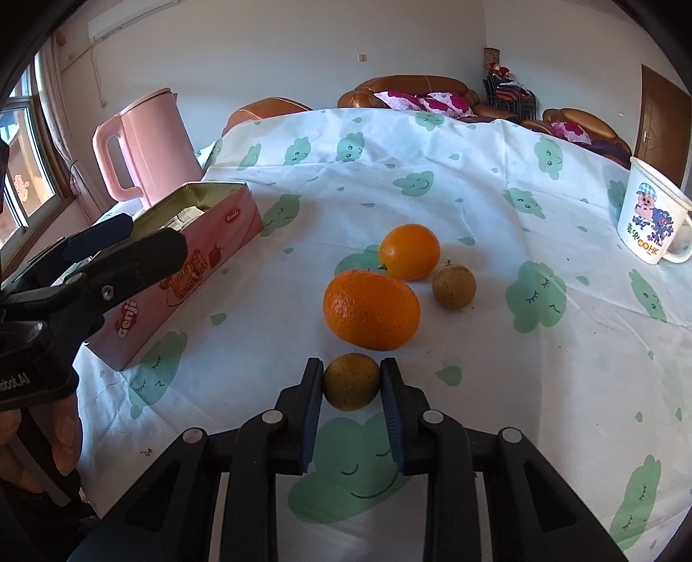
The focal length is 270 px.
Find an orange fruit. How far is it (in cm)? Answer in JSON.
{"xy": [373, 311], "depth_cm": 10.9}
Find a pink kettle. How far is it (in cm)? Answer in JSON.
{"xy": [155, 143], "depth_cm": 30.6}
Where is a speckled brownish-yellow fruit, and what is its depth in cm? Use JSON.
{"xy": [351, 377], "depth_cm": 10.8}
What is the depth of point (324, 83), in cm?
199.7
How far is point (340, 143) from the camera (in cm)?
35.1
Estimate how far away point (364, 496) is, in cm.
9.0
